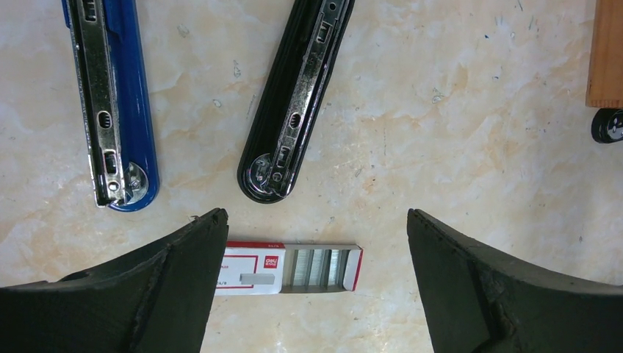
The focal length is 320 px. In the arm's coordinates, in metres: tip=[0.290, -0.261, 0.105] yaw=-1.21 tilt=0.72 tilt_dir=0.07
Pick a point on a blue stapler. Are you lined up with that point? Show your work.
Blue stapler: pixel (102, 20)
Going straight down, the gripper lands at: (289, 183)
Error right in the picture ≈ -0.100 m
Error up in the picture ≈ 0.095 m
Picture right, in the arm's axes = (cos(yaw), sin(yaw)) = (cos(-1.21), sin(-1.21)) = (0.353, -0.936)
Picture up, in the arm's axes = (-sin(yaw), cos(yaw)) = (0.936, 0.353)
Move = error right × picture right + error up × picture up = -0.100 × (0.353, -0.936) + 0.095 × (0.936, 0.353) = (0.054, 0.127) m
New position = tip + move = (0.290, -0.261) + (0.054, 0.127) = (0.344, -0.134) m
Length of the move = √(0.054² + 0.127²) = 0.138 m
Lined up (within 0.02 m)? 0.138 ≥ 0.02, so no
